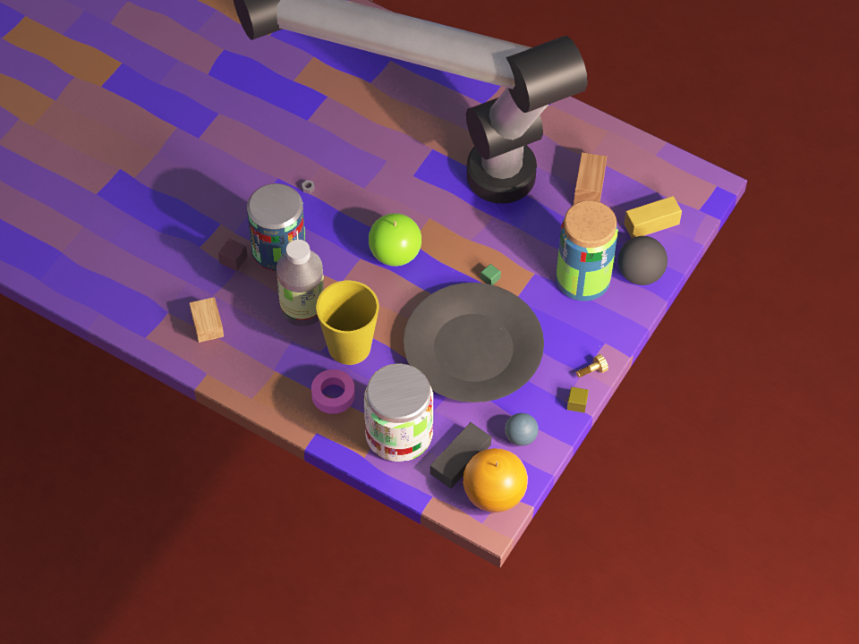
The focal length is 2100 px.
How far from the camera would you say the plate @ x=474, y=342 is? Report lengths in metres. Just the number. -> 2.79
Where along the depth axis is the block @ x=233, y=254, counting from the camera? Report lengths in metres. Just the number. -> 2.83
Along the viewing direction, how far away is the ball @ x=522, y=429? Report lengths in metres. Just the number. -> 2.68
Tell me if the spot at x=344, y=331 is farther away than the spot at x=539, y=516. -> No
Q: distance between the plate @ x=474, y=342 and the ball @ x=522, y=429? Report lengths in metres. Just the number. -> 0.17
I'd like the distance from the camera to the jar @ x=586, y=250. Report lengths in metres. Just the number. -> 2.73
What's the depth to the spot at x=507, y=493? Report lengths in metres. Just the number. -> 2.61
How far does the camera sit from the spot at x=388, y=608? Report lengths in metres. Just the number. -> 3.61
